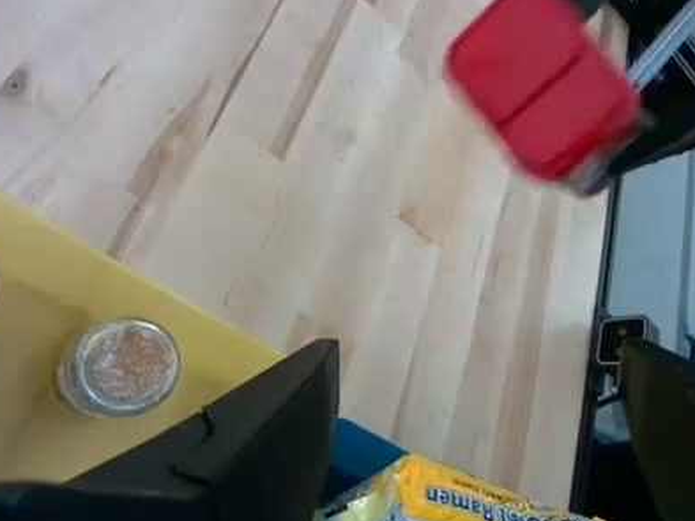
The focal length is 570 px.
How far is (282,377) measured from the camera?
8.8 centimetres

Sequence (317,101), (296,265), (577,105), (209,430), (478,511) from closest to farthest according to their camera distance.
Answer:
(209,430)
(577,105)
(478,511)
(296,265)
(317,101)

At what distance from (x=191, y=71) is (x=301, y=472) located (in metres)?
0.30

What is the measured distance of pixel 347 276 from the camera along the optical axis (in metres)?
0.37

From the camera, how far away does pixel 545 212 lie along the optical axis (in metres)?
0.49

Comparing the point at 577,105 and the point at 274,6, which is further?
the point at 274,6

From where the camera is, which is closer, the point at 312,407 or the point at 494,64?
the point at 312,407

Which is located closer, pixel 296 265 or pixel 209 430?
pixel 209 430

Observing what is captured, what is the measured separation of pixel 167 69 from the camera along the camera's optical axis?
33.0cm

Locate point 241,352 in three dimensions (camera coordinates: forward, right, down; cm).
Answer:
(31.9, -5.5, 4.9)

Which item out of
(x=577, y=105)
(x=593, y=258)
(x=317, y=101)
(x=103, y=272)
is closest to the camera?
(x=577, y=105)

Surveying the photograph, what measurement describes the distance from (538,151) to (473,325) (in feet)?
0.80

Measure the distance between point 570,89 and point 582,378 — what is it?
357mm

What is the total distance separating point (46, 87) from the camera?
296 mm

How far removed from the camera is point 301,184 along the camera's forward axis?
0.36m

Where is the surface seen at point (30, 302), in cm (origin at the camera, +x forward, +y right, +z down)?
(27.4, -13.7, 1.9)

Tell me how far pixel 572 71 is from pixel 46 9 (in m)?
0.26

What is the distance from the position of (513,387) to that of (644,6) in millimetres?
505

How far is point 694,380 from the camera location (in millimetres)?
78

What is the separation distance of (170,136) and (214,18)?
0.08 meters

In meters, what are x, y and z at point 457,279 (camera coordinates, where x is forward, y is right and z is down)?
(0.417, 0.082, 0.014)

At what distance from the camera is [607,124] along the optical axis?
179 millimetres

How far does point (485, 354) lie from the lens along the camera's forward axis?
1.373 feet
